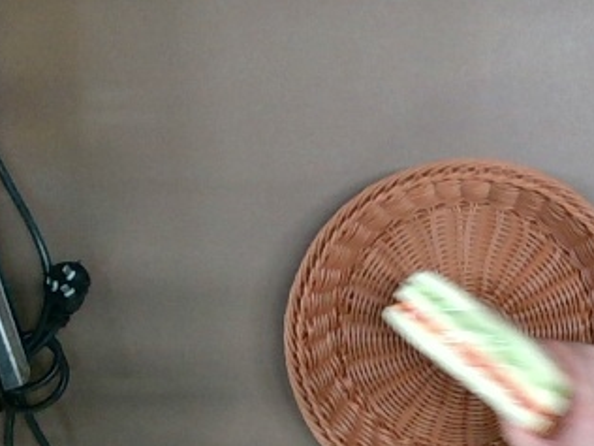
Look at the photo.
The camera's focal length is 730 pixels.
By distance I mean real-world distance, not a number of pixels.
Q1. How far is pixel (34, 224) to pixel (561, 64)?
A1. 470 millimetres.

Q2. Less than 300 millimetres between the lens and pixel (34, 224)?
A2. No.

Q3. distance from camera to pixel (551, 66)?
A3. 589 millimetres.

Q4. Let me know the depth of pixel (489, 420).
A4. 616 millimetres.

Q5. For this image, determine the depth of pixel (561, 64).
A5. 588 millimetres.

